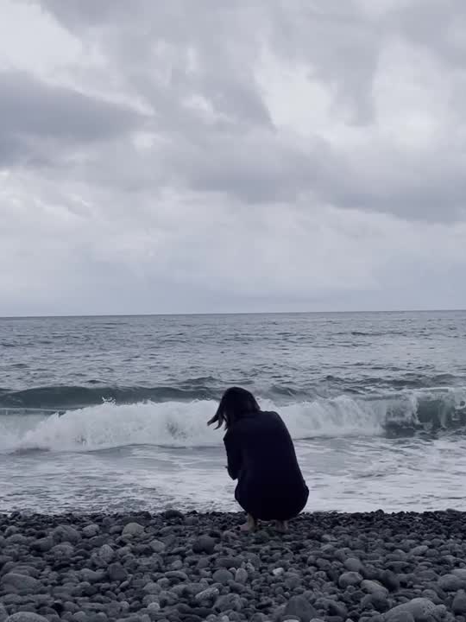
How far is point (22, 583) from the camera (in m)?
5.48
